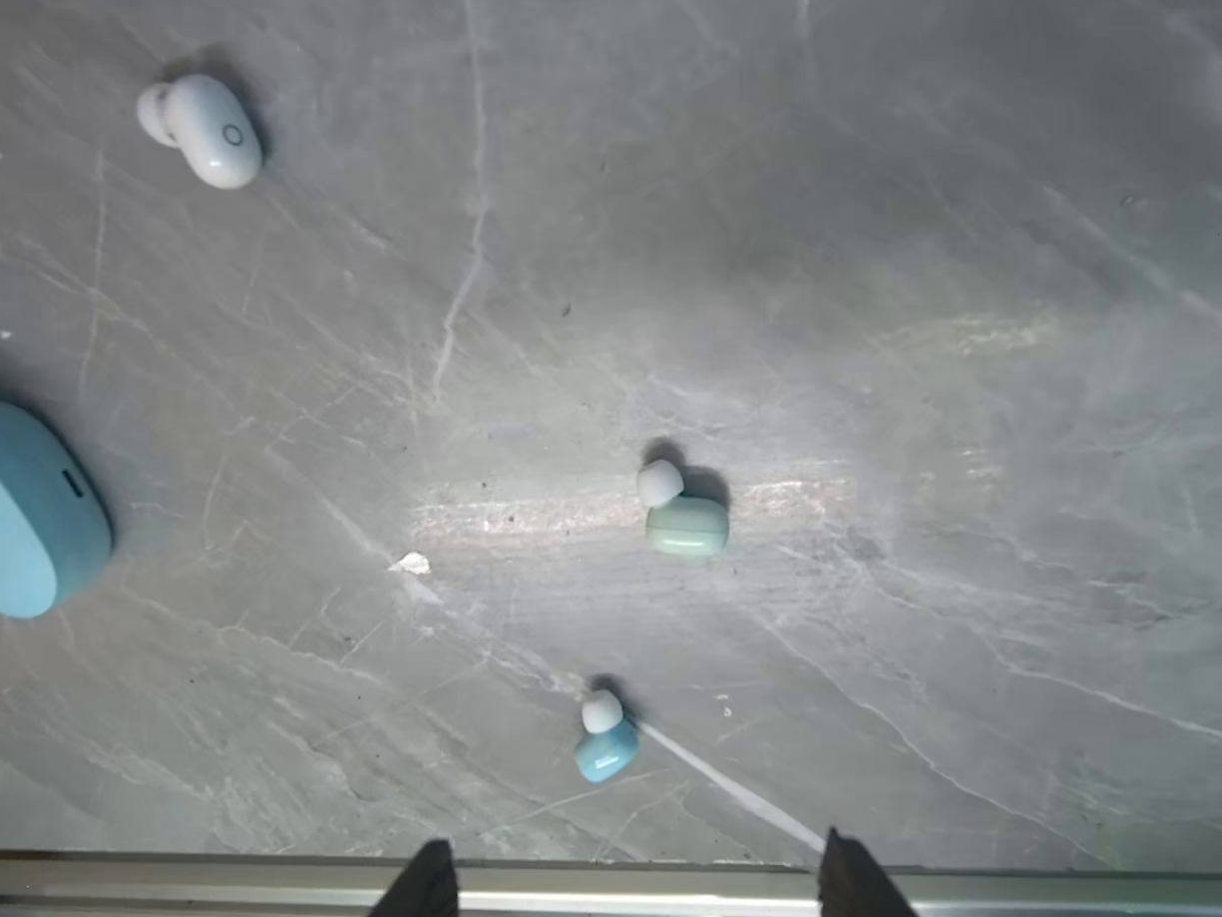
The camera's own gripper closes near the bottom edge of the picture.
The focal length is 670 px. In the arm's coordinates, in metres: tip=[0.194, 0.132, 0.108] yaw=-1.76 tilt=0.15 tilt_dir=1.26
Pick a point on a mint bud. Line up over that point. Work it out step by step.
Mint bud: at (684, 518)
Where the gripper would land: (699, 555)
Gap right in the picture: about -0.005 m
Gap up in the picture: about 0.008 m
Picture right, in the arm's axes = (cos(yaw), sin(yaw)) = (cos(-1.76), sin(-1.76)) = (-0.188, -0.982)
Picture up, in the arm's axes = (-sin(yaw), cos(yaw)) = (0.982, -0.188)
Move = gap right * picture right + gap up * picture up = -0.005 * (-0.188, -0.982) + 0.008 * (0.982, -0.188) = (0.009, 0.003) m
Goal = tip + move = (0.194, 0.132) + (0.009, 0.003) = (0.203, 0.135) m
Distance to move = sqrt(0.009^2 + 0.003^2) = 0.009 m
Lined up before moving (within 0.02 m)? 0.009 < 0.02, so yes
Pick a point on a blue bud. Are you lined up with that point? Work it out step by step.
Blue bud: at (605, 745)
Where the gripper would land: (699, 555)
Gap right in the picture: about -0.027 m
Gap up in the picture: about -0.067 m
Picture right, in the arm's axes = (cos(yaw), sin(yaw)) = (cos(-1.76), sin(-1.76)) = (-0.188, -0.982)
Picture up, in the arm's axes = (-sin(yaw), cos(yaw)) = (0.982, -0.188)
Move = gap right * picture right + gap up * picture up = -0.027 * (-0.188, -0.982) + (-0.067) * (0.982, -0.188) = (-0.061, 0.039) m
Goal = tip + move = (0.194, 0.132) + (-0.061, 0.039) = (0.133, 0.171) m
Distance to move = sqrt((-0.061)^2 + 0.039^2) = 0.072 m
Lined up (within 0.02 m)? 0.072 >= 0.02, so no
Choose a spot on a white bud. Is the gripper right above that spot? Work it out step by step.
White bud: at (207, 134)
Where the gripper would land: (699, 555)
Gap right in the picture: about -0.111 m
Gap up in the picture: about 0.089 m
Picture right, in the arm's axes = (cos(yaw), sin(yaw)) = (cos(-1.76), sin(-1.76)) = (-0.188, -0.982)
Picture up, in the arm's axes = (-sin(yaw), cos(yaw)) = (0.982, -0.188)
Move = gap right * picture right + gap up * picture up = -0.111 * (-0.188, -0.982) + 0.089 * (0.982, -0.188) = (0.108, 0.092) m
Goal = tip + move = (0.194, 0.132) + (0.108, 0.092) = (0.302, 0.224) m
Distance to move = sqrt(0.108^2 + 0.092^2) = 0.142 m
Lined up (within 0.02 m)? 0.142 >= 0.02, so no
